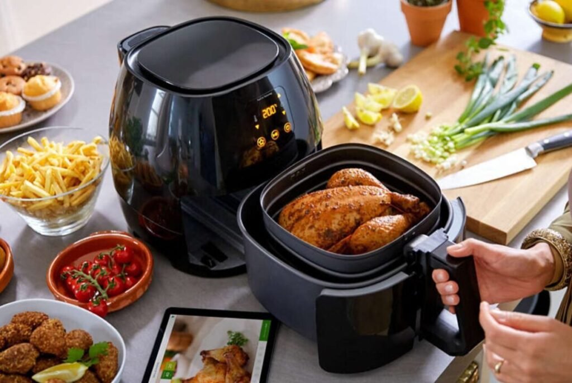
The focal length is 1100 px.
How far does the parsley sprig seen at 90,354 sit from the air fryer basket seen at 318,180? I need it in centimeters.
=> 38
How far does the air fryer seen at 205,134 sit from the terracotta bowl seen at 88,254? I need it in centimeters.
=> 27
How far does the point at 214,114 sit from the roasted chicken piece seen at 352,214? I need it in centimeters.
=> 21
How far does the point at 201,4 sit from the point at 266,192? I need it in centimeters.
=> 88
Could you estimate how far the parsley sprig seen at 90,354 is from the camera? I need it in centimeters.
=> 133
